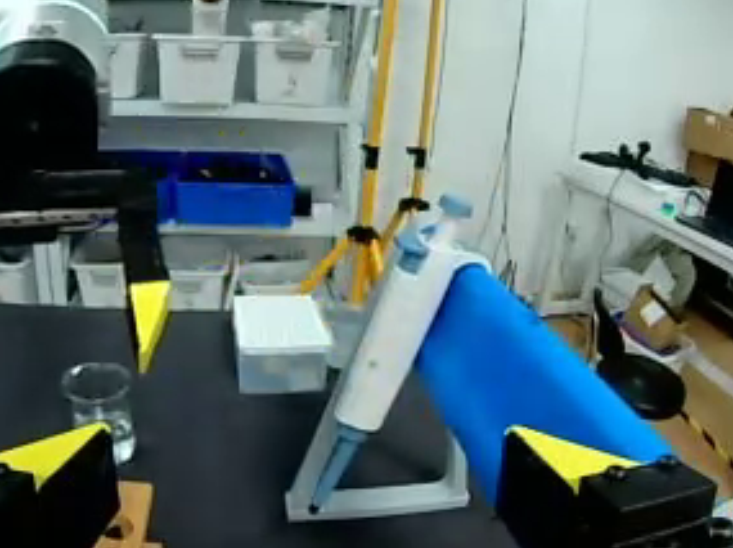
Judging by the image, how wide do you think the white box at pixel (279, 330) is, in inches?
4.2 inches
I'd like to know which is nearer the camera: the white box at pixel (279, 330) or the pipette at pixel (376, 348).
the pipette
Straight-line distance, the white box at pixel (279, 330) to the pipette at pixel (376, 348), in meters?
0.335 meters
